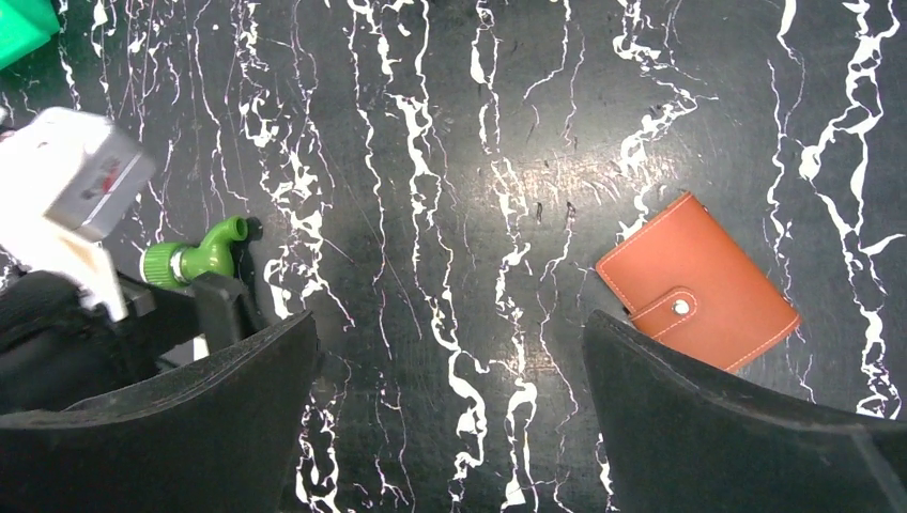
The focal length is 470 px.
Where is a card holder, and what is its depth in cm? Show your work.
Pixel: (697, 294)
Endpoints: (639, 230), (751, 361)
Apparent size = sqrt((751 - 639)^2 + (361 - 230)^2) = 172 px
True size ≈ 10.5 cm
Depth = focal length * true size / apparent size = 470 * 10.5 / 172 = 28.7 cm
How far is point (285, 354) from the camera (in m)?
0.120
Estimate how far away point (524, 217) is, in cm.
33.1
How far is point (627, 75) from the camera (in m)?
0.310
